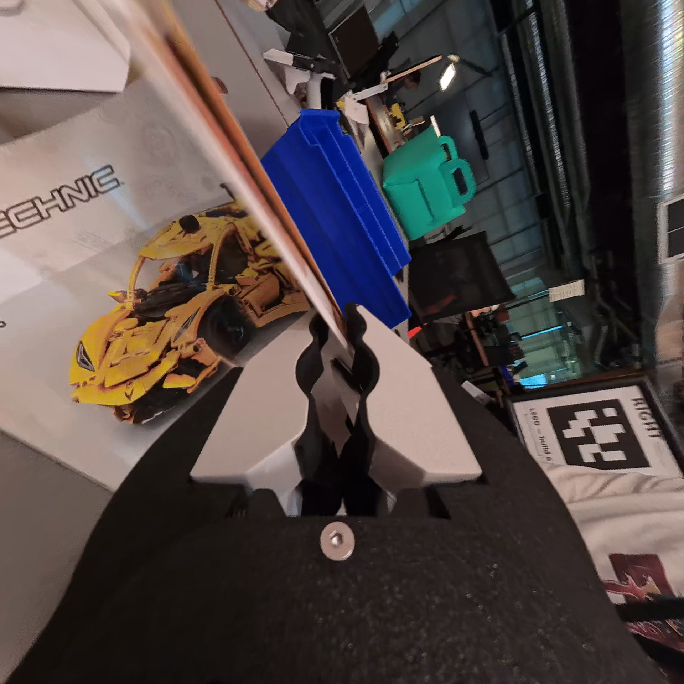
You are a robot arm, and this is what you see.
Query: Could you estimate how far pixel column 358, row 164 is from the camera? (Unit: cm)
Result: 49.7 centimetres
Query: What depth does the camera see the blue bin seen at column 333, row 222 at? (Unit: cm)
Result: 36.6 centimetres
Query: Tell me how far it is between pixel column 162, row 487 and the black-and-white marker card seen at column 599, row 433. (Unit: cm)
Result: 90.7 centimetres
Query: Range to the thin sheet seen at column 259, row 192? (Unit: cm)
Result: 9.0 centimetres
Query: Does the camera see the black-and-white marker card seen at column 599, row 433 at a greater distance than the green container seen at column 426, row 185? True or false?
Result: false
